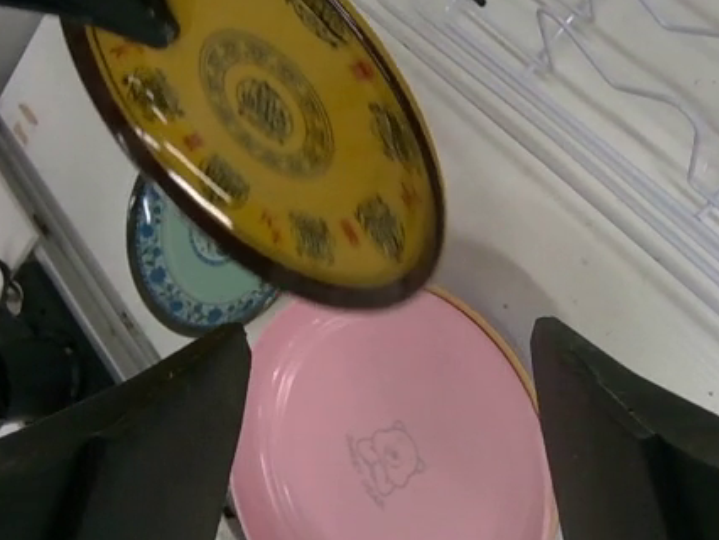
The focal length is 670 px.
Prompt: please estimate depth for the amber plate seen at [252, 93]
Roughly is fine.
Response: approximately 0.21 metres

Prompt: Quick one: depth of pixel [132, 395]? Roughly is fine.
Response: approximately 0.10 metres

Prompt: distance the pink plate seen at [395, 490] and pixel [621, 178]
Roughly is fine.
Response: approximately 0.21 metres

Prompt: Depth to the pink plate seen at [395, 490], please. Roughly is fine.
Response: approximately 0.37 metres

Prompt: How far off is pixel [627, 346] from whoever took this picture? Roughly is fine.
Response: approximately 0.32 metres

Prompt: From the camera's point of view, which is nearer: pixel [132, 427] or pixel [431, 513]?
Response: pixel [132, 427]

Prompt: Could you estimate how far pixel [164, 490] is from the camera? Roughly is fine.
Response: approximately 0.10 metres

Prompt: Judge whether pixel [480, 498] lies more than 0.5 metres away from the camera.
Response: no

